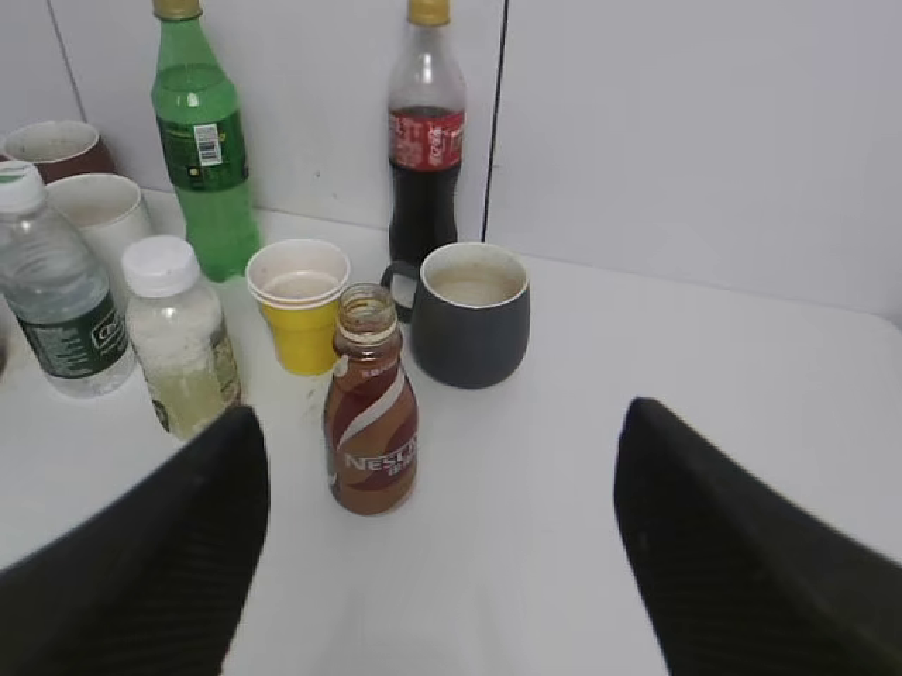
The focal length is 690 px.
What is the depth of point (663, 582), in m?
0.102
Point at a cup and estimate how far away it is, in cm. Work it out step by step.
Position in the image: (468, 317)
Edges: (444, 247), (489, 385)
Size in pixels = sqrt((489 - 444)^2 + (385 - 247)^2) = 145 px
Physical size: about 10.7 cm
Distance from the camera = focal length * physical size / size in pixels = 690 * 10.7 / 145 = 50.9 cm
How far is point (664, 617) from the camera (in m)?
0.102
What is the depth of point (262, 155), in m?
0.641
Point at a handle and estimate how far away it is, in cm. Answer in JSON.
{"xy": [402, 268], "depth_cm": 51.9}
